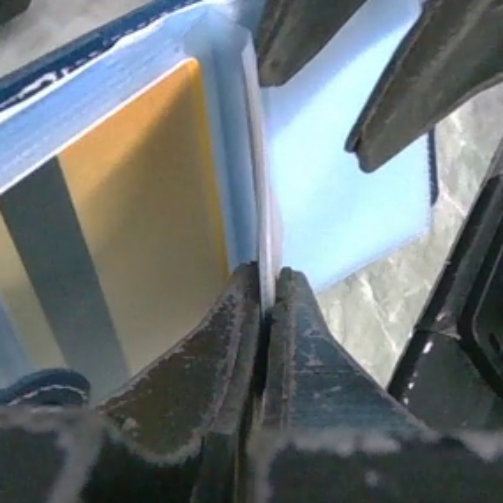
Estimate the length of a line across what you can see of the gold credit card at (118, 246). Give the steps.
True size: about 4.7 cm
Opposite edges: (13, 321), (215, 177)
Size in pixels = sqrt((215 - 13)^2 + (321 - 177)^2) = 248 px
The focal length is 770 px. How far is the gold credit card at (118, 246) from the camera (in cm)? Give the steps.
Depth = focal length * true size / size in pixels = 770 * 4.7 / 248 = 14.6 cm
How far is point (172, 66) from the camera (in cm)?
14.1
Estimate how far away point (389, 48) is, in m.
0.187
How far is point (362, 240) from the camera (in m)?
0.217
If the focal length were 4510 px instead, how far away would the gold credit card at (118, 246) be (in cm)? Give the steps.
Depth = focal length * true size / size in pixels = 4510 * 4.7 / 248 = 85.5 cm
